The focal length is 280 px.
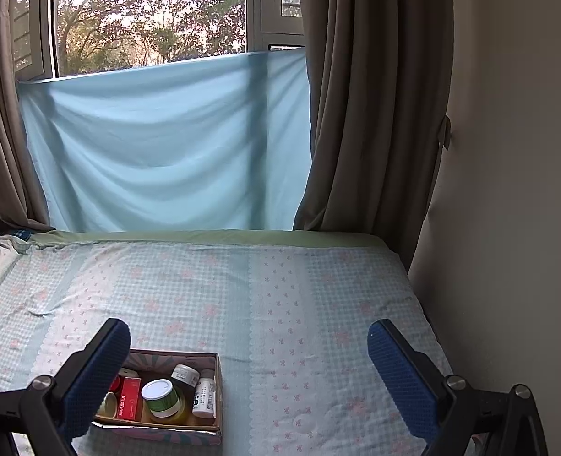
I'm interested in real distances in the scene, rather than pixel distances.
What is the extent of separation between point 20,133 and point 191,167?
0.815 meters

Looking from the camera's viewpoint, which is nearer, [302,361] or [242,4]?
[302,361]

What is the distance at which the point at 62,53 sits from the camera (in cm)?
75.0

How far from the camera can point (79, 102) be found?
856mm

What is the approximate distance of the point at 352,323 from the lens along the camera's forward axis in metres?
0.709

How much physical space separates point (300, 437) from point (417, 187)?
859 millimetres

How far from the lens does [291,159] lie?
1105mm

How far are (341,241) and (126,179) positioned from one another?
920 millimetres

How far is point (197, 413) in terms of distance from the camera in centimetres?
45.8

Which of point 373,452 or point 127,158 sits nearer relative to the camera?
point 373,452

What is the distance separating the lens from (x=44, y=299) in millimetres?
657

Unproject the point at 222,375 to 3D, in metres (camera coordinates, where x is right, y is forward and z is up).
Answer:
(-0.127, 0.572, -0.337)

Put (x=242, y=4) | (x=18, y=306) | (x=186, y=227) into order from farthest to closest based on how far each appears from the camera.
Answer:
(x=186, y=227), (x=242, y=4), (x=18, y=306)

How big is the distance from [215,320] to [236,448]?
0.342m

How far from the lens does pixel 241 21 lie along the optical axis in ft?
2.711

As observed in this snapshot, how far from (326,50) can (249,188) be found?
64.6 cm

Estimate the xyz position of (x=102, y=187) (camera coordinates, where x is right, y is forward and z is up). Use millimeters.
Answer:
(-796, 1079, 195)

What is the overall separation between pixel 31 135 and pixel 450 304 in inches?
72.56

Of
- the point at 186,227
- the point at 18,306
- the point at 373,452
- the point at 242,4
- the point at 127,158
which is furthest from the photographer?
the point at 186,227

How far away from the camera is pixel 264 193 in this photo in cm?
118.4

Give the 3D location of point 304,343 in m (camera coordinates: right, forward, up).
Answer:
(0.065, 0.658, -0.285)

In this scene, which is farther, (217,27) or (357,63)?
(217,27)

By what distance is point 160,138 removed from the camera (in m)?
1.000
